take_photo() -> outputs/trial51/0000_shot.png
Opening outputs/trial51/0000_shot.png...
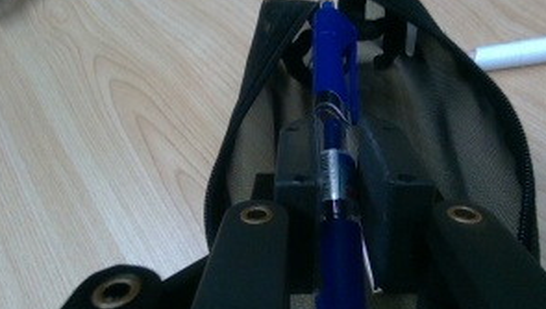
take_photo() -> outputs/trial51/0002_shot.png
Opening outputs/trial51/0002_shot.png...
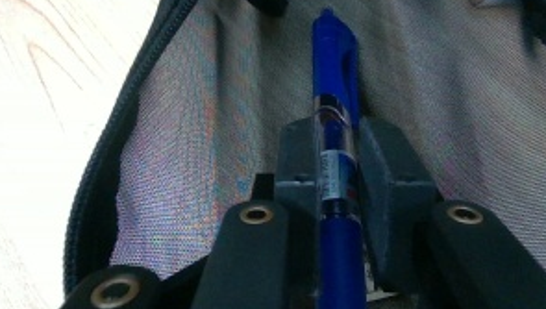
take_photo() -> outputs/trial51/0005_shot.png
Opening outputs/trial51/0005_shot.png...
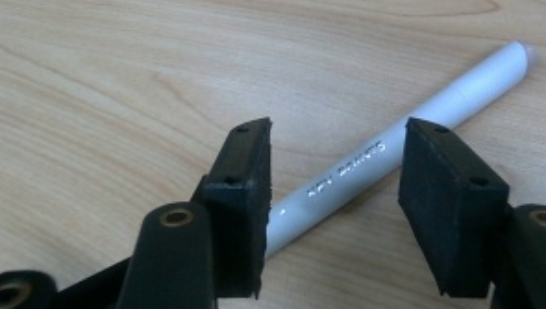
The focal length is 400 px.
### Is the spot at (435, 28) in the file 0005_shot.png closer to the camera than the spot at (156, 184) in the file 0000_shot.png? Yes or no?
yes

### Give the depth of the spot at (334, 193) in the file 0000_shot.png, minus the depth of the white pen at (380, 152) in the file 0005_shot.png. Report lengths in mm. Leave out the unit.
-29

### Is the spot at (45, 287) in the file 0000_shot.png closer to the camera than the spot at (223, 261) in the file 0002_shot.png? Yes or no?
no

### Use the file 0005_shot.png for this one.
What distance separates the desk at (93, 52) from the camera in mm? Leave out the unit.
181

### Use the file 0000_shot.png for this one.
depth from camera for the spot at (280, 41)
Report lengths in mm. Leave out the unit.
155

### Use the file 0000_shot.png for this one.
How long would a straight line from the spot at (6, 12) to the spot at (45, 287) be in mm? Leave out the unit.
235

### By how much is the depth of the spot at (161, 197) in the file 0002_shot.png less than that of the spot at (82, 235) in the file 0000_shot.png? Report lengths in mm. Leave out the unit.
71

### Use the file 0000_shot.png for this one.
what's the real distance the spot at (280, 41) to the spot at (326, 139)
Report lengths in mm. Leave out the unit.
64

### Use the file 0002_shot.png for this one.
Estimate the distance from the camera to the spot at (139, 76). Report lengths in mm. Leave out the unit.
67

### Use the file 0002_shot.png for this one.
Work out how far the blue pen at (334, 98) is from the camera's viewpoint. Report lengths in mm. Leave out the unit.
116

